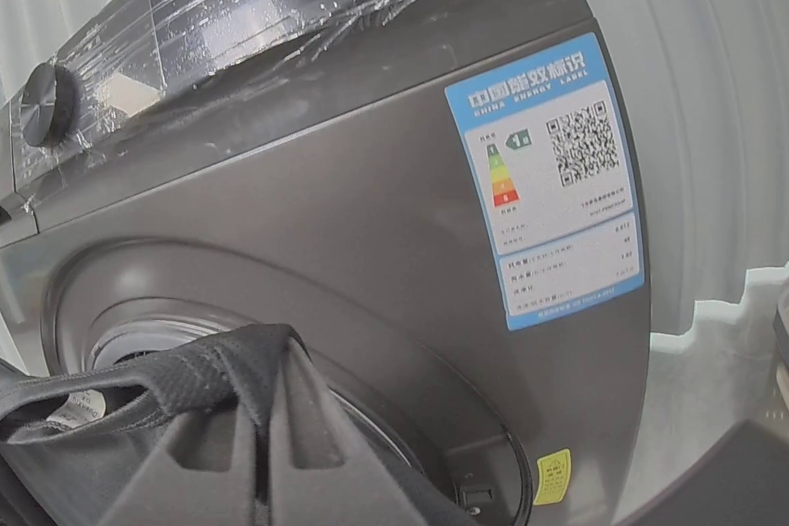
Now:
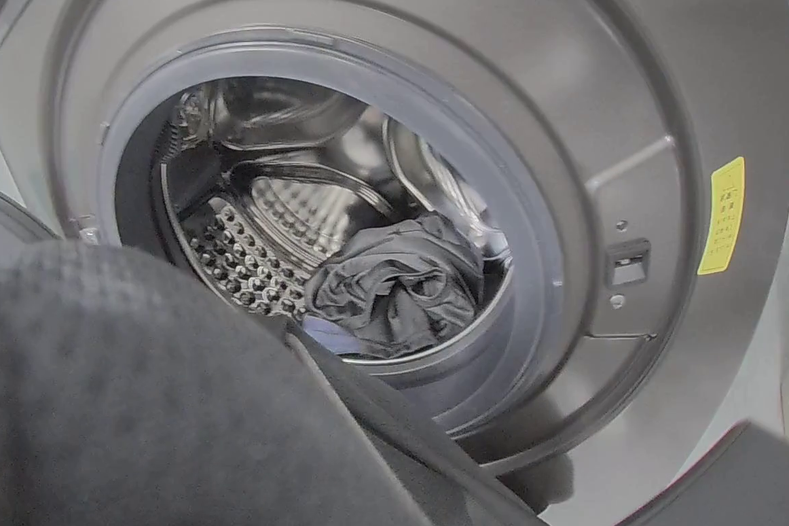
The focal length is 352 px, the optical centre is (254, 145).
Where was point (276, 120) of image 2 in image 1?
hidden
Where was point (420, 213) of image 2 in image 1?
hidden
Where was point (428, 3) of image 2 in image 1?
[327, 346]
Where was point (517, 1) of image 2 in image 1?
[388, 357]
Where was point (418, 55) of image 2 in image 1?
[321, 371]
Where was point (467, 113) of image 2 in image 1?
[353, 409]
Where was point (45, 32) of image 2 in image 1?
[47, 263]
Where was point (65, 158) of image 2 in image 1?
[63, 345]
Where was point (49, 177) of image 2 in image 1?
[48, 354]
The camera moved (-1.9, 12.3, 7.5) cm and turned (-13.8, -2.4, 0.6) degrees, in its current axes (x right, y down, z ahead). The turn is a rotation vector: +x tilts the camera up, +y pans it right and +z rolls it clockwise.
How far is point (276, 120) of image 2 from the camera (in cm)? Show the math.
In image 1: hidden, so can't triangulate
Depth ≈ 51.7 cm
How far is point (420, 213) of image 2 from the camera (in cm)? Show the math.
In image 1: hidden, so can't triangulate
Depth ≈ 43.6 cm
